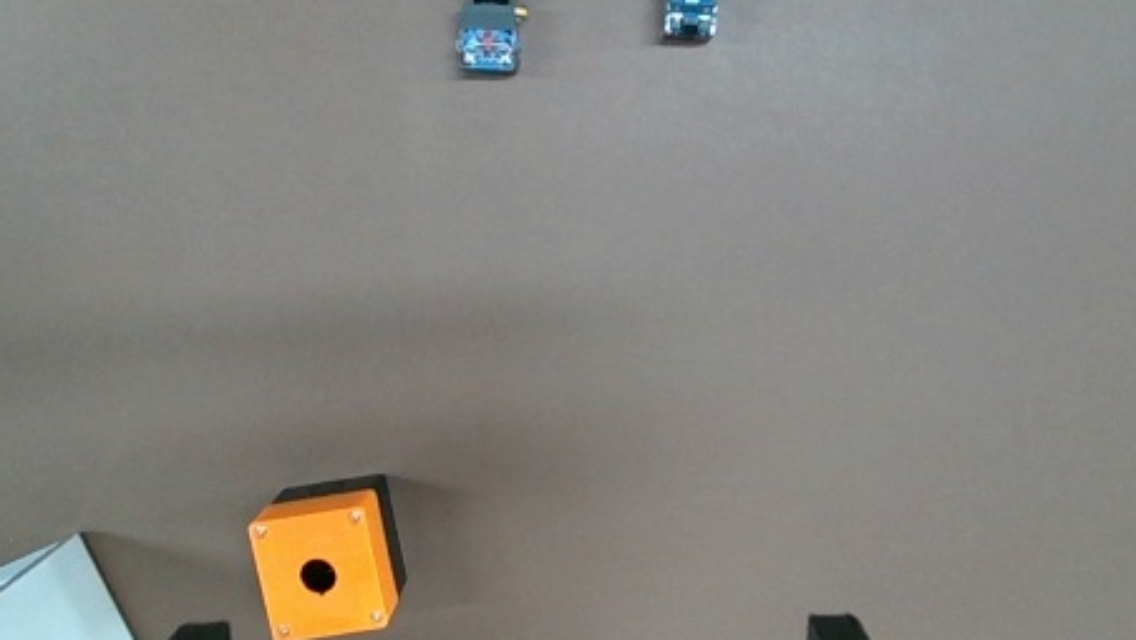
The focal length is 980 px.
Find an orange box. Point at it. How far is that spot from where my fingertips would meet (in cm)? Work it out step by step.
Where the fingertips would meet: at (520, 636), depth ≈ 16.4 cm
Orange box: at (323, 540), depth ≈ 58.1 cm
Ahead = object depth − fingertip depth = 58.1 − 16.4 = 41.7 cm
Right of the fingertips ≈ -14.5 cm
Down from the fingertips ≈ 9.5 cm
Straight-line distance = √(ahead² + right² + down²) = √(41.7² + (-14.5)² + 9.5²) = 45.2 cm
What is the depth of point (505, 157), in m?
0.61
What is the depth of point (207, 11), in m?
0.60
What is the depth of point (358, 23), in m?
0.60
